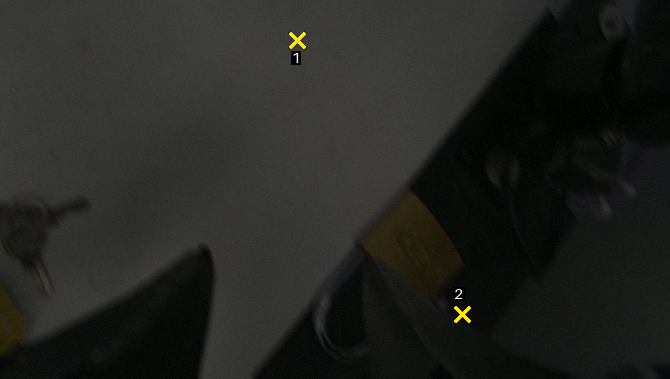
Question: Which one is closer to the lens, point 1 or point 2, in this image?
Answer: Point 1.

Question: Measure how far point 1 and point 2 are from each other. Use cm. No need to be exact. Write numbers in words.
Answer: Twenty-two centimetres.

